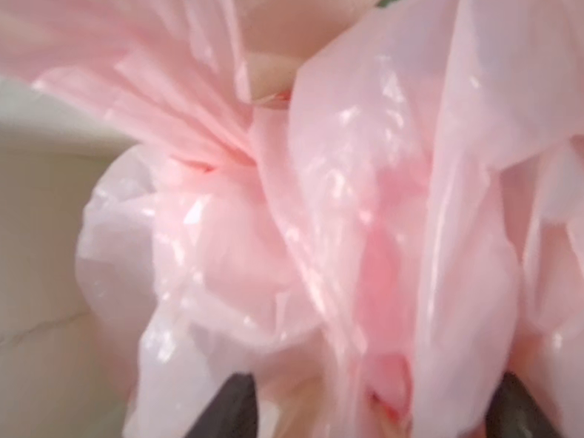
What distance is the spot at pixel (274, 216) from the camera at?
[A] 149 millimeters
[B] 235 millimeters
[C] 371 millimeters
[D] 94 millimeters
D
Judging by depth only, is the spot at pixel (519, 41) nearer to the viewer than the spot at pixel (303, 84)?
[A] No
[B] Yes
B
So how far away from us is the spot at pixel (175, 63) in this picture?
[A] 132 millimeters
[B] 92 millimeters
B
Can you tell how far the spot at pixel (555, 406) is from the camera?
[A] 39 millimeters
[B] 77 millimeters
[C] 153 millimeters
B
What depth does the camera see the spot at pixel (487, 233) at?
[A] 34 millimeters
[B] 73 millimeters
B
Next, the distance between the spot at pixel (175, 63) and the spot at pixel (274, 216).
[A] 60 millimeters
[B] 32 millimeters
B
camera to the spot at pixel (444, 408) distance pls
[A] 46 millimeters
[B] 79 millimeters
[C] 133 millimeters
B
